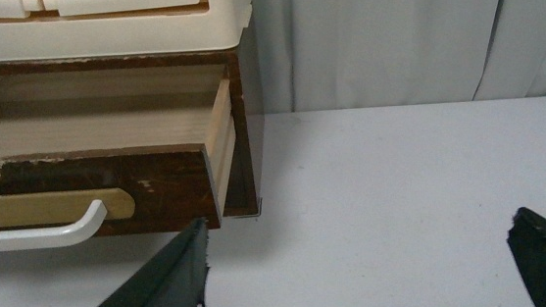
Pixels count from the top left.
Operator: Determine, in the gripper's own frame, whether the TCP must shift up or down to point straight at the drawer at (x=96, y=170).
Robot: Down
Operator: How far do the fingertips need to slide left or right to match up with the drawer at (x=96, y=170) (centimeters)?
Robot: Left by 15.9 cm
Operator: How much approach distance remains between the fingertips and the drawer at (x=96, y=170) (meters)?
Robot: About 0.146 m
